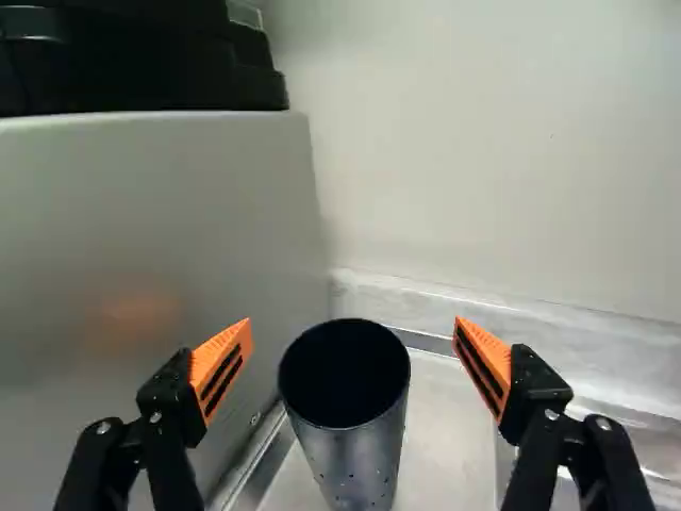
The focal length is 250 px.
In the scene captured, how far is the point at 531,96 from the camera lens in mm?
247

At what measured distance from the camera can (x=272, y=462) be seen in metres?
0.256

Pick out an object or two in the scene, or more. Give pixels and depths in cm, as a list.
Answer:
- pale metal tray [437, 426]: 28.4 cm
- dark speckled cup [367, 467]: 15.8 cm

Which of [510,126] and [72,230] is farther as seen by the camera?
[510,126]

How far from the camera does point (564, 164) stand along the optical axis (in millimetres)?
261

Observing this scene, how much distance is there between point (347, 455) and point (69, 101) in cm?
23.7

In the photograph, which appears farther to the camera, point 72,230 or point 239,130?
point 239,130

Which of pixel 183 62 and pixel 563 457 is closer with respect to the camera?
pixel 563 457

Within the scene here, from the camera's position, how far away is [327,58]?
0.305 m

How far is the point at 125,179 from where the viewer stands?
5.38 inches

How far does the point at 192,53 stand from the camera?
172 millimetres

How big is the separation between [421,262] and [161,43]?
0.340 m

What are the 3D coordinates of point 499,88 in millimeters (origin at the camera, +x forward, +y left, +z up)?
(255, -152, 181)

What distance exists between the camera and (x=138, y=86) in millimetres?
147

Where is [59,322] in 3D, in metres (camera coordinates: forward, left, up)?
(0.119, 0.141, -0.027)

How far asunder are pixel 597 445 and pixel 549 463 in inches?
0.93

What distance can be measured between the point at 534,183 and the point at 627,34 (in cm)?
13.7

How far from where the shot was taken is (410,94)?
288 mm
